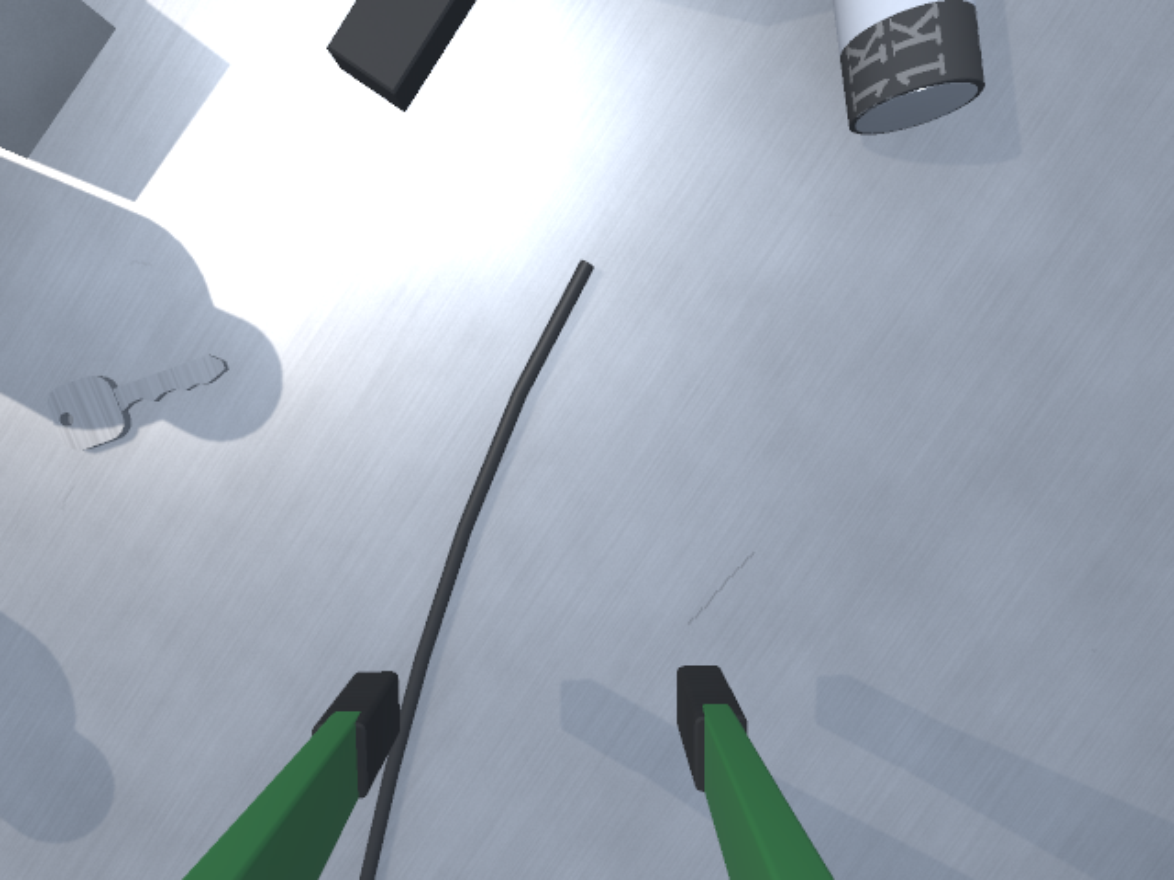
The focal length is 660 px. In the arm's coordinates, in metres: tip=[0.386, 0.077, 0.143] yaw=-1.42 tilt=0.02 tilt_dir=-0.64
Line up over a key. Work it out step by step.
Key: at (112, 402)
Where the gripper would land: (547, 619)
Error right in the image ≈ -0.124 m
Error up in the image ≈ 0.068 m
Image right, in the arm's axes = (cos(yaw), sin(yaw)) = (cos(-1.42), sin(-1.42)) = (0.150, -0.989)
Image up, in the arm's axes = (-sin(yaw), cos(yaw)) = (0.989, 0.150)
Move = error right × image right + error up × image up = -0.124 × (0.150, -0.989) + 0.068 × (0.989, 0.150) = (0.049, 0.133) m
New position = tip + move = (0.386, 0.077) + (0.049, 0.133) = (0.435, 0.210) m
Distance to move = √(0.049² + 0.133²) = 0.142 m
Lined up before moving (within 0.02 m)? 0.142 ≥ 0.02, so no
